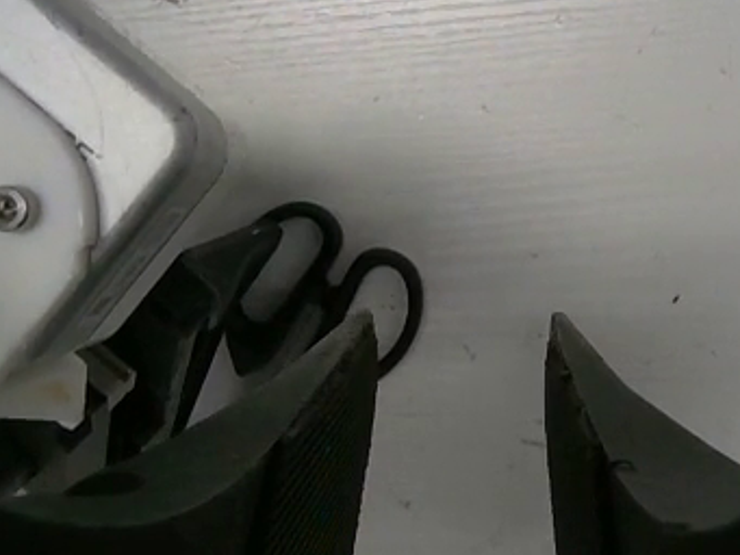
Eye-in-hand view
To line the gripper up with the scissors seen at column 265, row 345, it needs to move 6.9 centimeters to the left.
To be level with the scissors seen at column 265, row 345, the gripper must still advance 6.7 centimeters.
